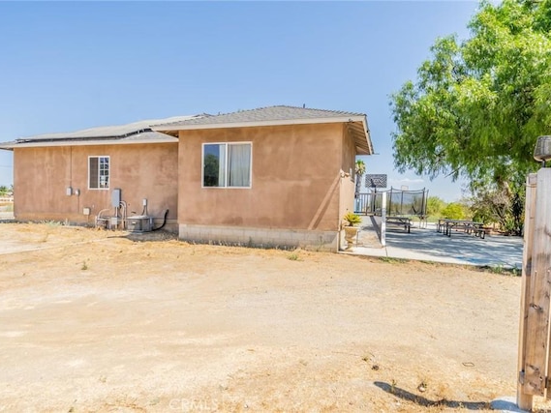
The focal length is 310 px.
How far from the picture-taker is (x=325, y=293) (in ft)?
17.2

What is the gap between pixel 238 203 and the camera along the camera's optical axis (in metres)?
9.94

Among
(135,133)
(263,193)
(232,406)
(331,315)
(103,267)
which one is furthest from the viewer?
(135,133)

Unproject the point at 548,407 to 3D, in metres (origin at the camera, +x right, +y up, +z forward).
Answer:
(1.96, -1.44, 2.17)

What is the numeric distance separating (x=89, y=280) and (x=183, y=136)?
5.90 metres

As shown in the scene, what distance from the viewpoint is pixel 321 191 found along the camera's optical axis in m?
8.99

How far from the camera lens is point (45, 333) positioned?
144 inches

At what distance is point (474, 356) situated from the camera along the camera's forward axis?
3.06 m

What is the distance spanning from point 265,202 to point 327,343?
6.58m

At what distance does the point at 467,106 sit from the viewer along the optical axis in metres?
10.1

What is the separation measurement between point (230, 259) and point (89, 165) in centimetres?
993

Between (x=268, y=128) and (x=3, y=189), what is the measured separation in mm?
43127

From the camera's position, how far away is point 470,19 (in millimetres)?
12849

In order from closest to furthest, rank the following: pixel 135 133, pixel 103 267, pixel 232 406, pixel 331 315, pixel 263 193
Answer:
1. pixel 232 406
2. pixel 331 315
3. pixel 103 267
4. pixel 263 193
5. pixel 135 133

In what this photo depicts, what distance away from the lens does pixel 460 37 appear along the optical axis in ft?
43.8

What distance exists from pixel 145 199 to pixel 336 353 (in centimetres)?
1178

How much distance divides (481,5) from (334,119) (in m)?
10.7

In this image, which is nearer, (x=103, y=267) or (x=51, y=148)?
(x=103, y=267)

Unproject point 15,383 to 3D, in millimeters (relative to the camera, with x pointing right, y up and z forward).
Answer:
(-2121, -1450, 2627)

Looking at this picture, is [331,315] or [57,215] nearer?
[331,315]

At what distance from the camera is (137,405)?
229 cm

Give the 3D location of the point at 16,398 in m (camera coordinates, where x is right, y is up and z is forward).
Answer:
(-1.94, -1.45, 2.41)

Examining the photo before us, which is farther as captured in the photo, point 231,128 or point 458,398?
point 231,128
